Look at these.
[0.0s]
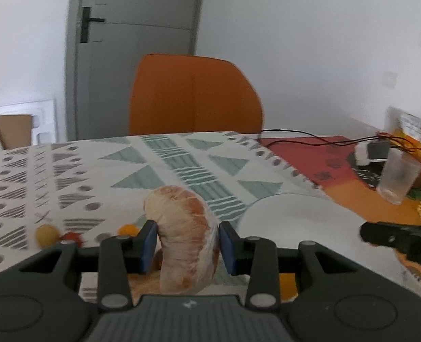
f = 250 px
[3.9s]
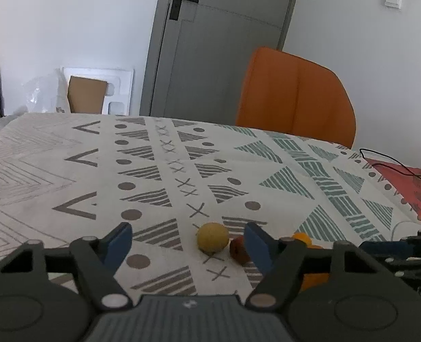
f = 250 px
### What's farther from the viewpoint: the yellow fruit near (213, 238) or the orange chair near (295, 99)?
the orange chair

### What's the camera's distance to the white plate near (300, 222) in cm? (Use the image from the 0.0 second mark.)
30.7 centimeters

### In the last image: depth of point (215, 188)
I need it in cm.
28.1 centimeters

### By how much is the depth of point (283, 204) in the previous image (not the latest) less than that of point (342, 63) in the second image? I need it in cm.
79.5 centimeters

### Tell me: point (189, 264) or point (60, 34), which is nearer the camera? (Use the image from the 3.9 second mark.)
point (189, 264)

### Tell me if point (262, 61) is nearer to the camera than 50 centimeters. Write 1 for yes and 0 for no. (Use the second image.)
0

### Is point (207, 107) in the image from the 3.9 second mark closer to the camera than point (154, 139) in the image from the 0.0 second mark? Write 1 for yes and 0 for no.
0

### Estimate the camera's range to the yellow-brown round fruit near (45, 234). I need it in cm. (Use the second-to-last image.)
20.9 centimeters

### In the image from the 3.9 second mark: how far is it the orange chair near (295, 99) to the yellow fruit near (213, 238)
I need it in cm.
68.4 centimeters

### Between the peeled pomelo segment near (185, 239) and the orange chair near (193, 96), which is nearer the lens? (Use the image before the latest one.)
the peeled pomelo segment

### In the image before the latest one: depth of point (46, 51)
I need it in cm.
116.4 centimeters

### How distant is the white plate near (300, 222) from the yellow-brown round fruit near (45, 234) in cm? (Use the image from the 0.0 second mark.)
29.7 centimeters

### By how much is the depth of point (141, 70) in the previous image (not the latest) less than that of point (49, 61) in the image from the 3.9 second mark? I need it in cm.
55.4 centimeters

